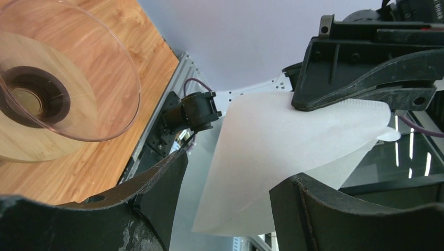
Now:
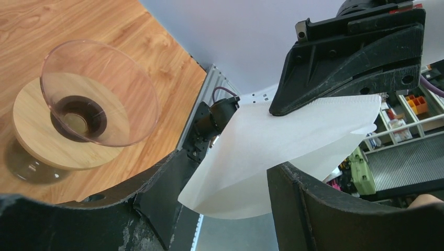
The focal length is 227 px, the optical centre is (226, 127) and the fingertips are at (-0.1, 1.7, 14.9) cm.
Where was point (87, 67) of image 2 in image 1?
[41, 31]
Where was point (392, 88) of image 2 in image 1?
[403, 106]
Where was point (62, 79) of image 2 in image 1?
[14, 43]
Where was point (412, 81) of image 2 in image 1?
[422, 104]
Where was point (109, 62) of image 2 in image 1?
[71, 30]
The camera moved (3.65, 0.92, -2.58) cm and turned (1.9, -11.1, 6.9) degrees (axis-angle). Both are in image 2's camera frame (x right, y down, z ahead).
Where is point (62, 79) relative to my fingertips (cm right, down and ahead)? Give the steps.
Same point in image 1: (14, 43)
Lens distortion: small
Corrected for the turn = (14, 43) rotated by (-1.9, 11.1, -6.9) degrees = (79, 82)
Disparity in x = 79 - 62 = 17 px
Pixels from centre = 79 - 226 = -147 px
Depth = (focal length × move right - pixels from centre × move ahead) / disparity = (227 × 3.65 - (-147) × (-2.58)) / 17 = (828.55 - 379.26) / 17 = 449.29 / 17 = 26.4 cm
Right of the camera ≈ -19.3 cm
Down from the camera ≈ -5.7 cm
From the fingertips = (right, down, depth) - fingertips = (-19.3, -5.7, 26.4) - (-0.1, 1.7, 14.9) = (-19.2, -7.4, 11.5) cm
Between the fingers? no
